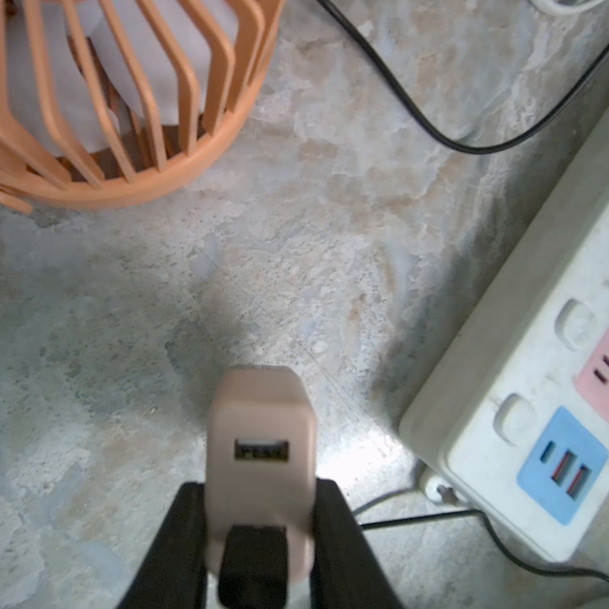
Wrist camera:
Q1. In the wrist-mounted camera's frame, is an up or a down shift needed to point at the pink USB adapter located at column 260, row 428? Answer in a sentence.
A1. To line up on the pink USB adapter located at column 260, row 428, the camera view shows the gripper should go up.

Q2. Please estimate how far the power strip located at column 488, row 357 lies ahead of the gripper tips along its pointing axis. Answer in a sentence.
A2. Moving straight along its axis, the tool tip reaches the level of the power strip located at column 488, row 357 after 47 millimeters.

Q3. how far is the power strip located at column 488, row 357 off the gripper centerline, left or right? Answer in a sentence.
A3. The lateral move that lines the hand up with the power strip located at column 488, row 357 is 86 millimeters to the right.

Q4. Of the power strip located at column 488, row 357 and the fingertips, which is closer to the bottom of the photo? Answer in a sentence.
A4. The fingertips are closer to the bottom edge than the power strip located at column 488, row 357.

